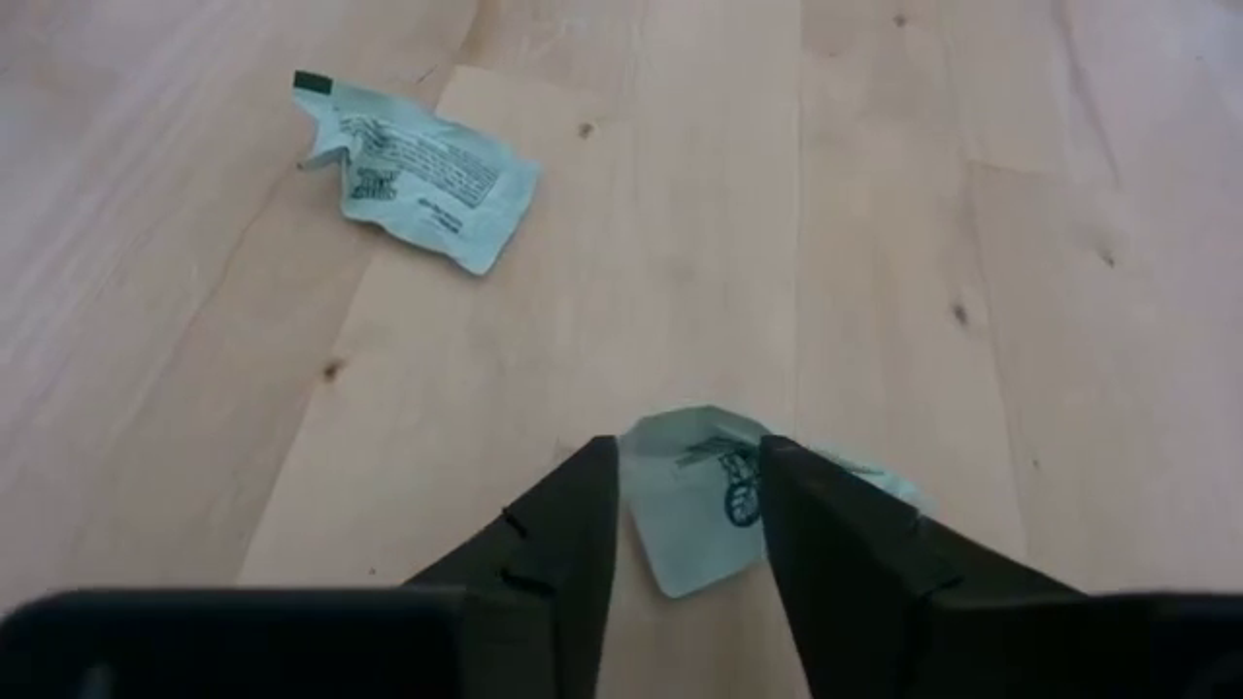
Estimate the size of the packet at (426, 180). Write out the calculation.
True size: about 4.6 cm
Endpoints: (317, 132), (520, 221)
Size in the image = sqrt((520 - 317)^2 + (221 - 132)^2) = 222 px
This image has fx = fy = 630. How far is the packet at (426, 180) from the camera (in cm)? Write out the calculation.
Depth = focal length * true size / size in the image = 630 * 4.6 / 222 = 13.1 cm
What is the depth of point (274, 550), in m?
0.104
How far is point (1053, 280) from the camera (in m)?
0.156
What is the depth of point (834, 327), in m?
0.141
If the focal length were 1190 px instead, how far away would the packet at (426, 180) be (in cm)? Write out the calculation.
Depth = focal length * true size / size in the image = 1190 * 4.6 / 222 = 24.7 cm
